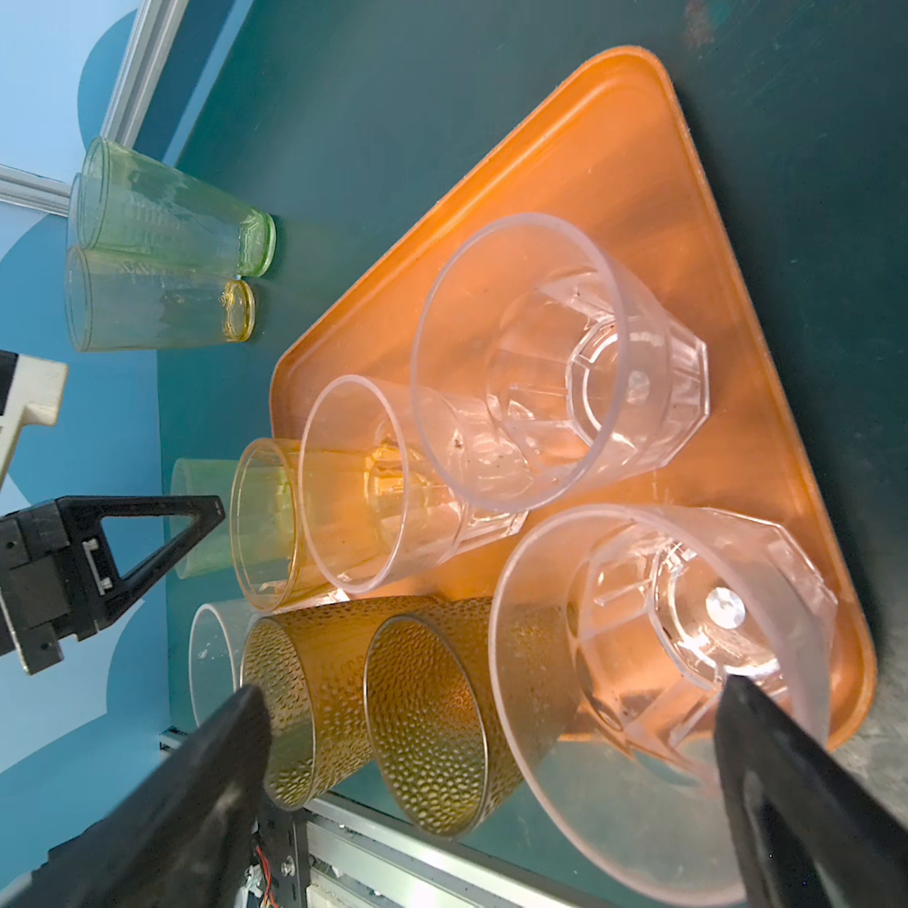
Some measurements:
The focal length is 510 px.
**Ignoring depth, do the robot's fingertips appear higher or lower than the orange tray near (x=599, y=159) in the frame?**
In the frame, the robot's fingertips appear lower than the orange tray near (x=599, y=159).

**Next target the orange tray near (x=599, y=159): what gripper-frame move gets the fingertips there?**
The arm brings its fingertips to the orange tray by translating the gripper 60 mm to the right, 81 mm up and 204 mm forward.

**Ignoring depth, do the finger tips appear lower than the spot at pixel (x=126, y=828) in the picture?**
No.

